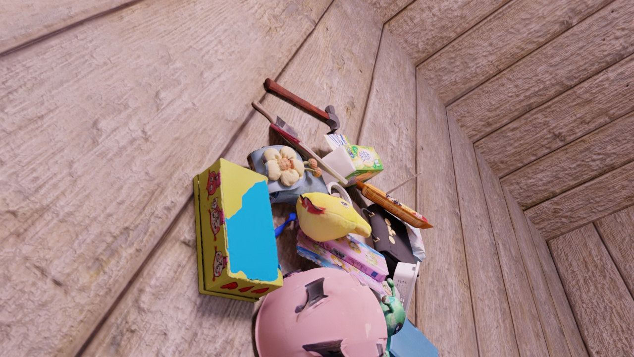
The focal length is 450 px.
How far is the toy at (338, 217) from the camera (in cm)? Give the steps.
Edges: (298, 224), (369, 224)
True span ≈ 14.3 cm
Apparent span = 369 − 298 = 71 px
Depth = focal length × true span / apparent span = 450 × 14.3 / 71 = 90.6 cm
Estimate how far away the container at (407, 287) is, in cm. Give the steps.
Edges: (419, 262), (407, 314)
True span ≈ 12.4 cm
Apparent span = √((419 − 407)² + (314 − 262)²) = 53 px
Depth = focal length × true span / apparent span = 450 × 12.4 / 53 = 105.3 cm
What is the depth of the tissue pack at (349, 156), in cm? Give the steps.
Edges: (322, 159), (381, 159)
True span ≈ 15.9 cm
Apparent span = 381 − 322 = 59 px
Depth = focal length × true span / apparent span = 450 × 15.9 / 59 = 121.3 cm
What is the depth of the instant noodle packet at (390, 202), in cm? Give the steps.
Edges: (356, 183), (429, 228)
True span ≈ 22.8 cm
Apparent span = √((429 − 356)² + (228 − 183)²) = 86 px
Depth = focal length × true span / apparent span = 450 × 22.8 / 86 = 119.3 cm
